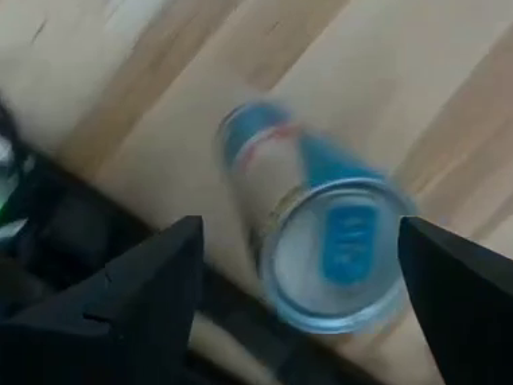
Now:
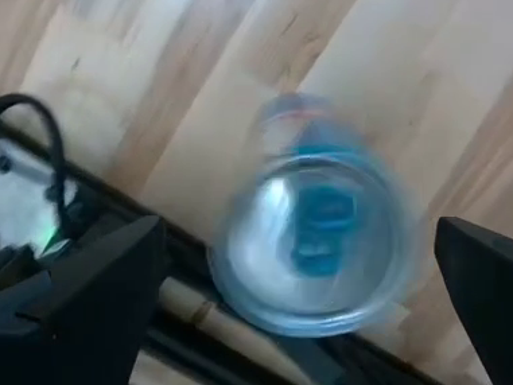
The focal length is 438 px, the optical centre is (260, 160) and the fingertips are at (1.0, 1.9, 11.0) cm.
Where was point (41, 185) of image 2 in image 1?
out of view
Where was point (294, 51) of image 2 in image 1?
[273, 53]
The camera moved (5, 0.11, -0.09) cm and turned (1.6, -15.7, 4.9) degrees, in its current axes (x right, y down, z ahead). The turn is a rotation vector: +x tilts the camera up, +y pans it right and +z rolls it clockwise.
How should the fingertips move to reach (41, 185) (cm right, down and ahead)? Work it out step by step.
In image 1: out of view, so can't triangulate
Depth: about 23.8 cm
Right of the camera = (x - centre x) * depth / focal length = (41 - 260) * 23.8 / 438 = -11.9 cm
Down from the camera = (y - centre y) * depth / focal length = (185 - 160) * 23.8 / 438 = 1.4 cm
Offset = (right, down, depth) - fingertips = (-11.9, 1.4, 23.8) - (1.0, 1.9, 11.0) = (-12.9, -0.5, 12.8) cm
Is that point where the fingertips would close? no
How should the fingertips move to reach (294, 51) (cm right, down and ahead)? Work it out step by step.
In image 1: (273, 53)
Lens distortion: small
Without the rotation = (273, 53) rotated by (-1.6, 15.7, -4.9) degrees = (387, 55)
Shift in x = 387 - 294 = 93 px
Pixels from centre = 387 - 260 = 127 px
Depth = (focal length * move right - pixels from centre * move ahead) / shift = (438 * 5 - 127 * (-0.09)) / 93 = (2190 - (-11.43)) / 93 = 2201.43 / 93 = 23.7 cm
Right of the camera = (x - centre x) * depth / focal length = (294 - 260) * 23.7 / 438 = 1.8 cm
Down from the camera = (y - centre y) * depth / focal length = (51 - 160) * 23.7 / 438 = -5.9 cm
Offset = (right, down, depth) - fingertips = (1.8, -5.9, 23.7) - (1.0, 1.9, 11.0) = (0.8, -7.8, 12.7) cm
Is that point where the fingertips would close? no
